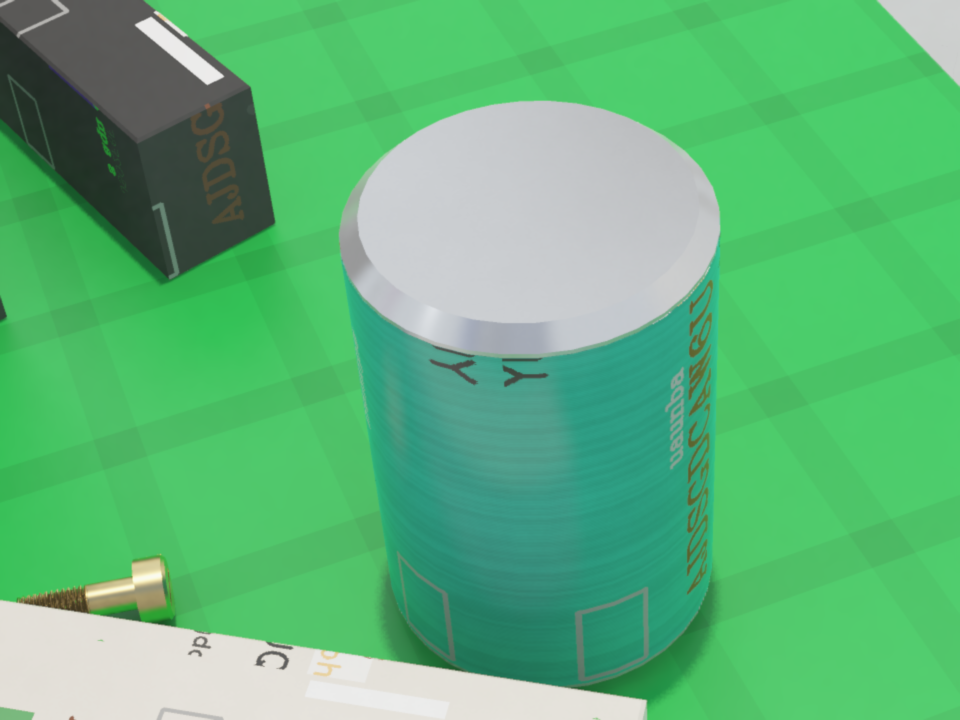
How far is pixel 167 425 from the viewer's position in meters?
0.501

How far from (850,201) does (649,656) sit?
0.169 meters

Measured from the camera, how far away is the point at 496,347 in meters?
0.360

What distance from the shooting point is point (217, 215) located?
53.8cm

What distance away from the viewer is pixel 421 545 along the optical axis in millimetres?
413

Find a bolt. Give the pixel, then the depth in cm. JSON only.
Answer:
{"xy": [119, 594], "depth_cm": 44.9}

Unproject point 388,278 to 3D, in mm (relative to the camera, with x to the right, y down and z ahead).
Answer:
(-17, -15, 370)

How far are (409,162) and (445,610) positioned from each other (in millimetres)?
97

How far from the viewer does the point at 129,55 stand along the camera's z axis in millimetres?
533

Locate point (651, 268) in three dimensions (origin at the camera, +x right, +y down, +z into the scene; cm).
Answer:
(3.2, -1.7, 36.7)

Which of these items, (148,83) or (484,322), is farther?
(148,83)

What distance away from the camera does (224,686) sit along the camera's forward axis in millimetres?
389

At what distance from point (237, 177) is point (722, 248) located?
13.2cm

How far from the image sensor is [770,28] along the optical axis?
0.605 meters

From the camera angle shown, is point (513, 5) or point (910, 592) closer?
point (910, 592)

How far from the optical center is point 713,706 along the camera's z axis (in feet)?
1.409

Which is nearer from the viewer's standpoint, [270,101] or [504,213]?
[504,213]

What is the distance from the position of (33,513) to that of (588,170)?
17.7 cm
